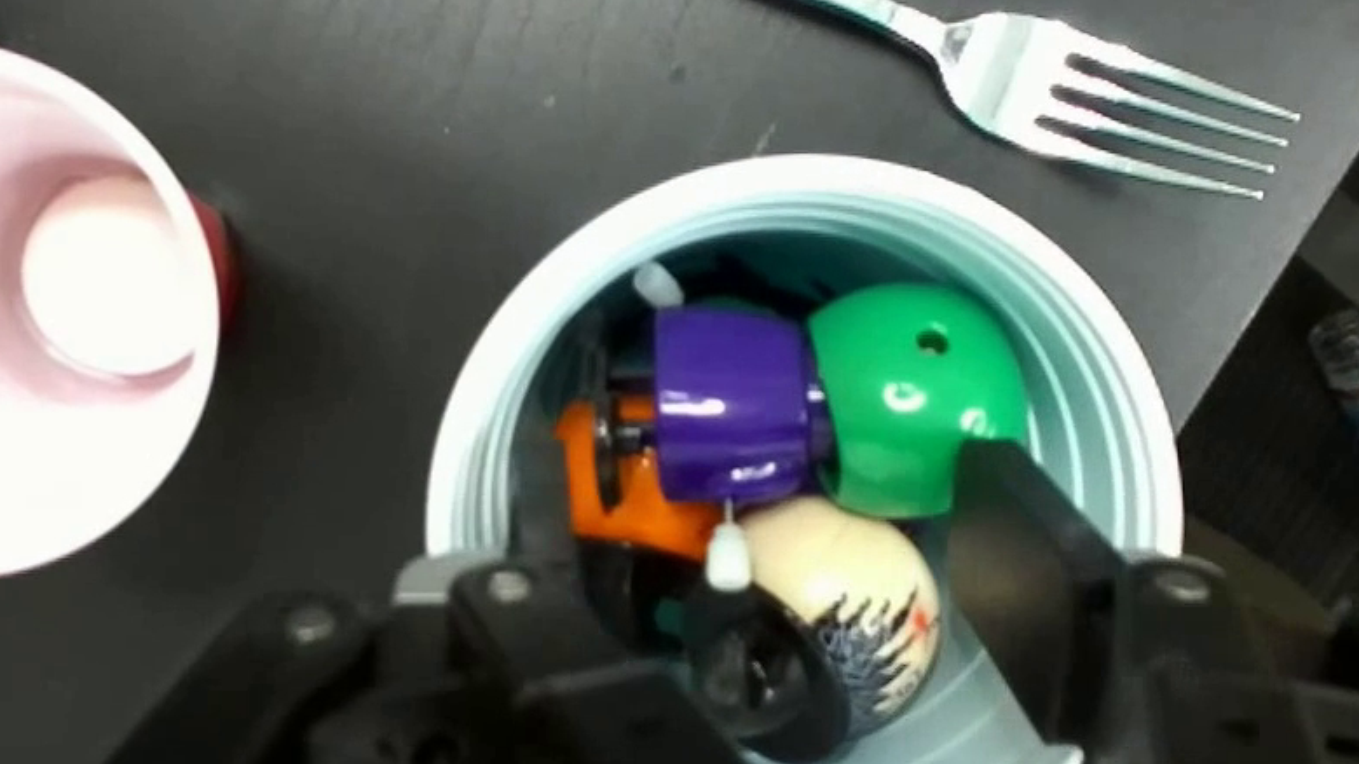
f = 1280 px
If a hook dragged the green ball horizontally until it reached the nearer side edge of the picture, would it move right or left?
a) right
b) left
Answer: a
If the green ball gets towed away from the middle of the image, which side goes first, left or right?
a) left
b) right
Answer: b
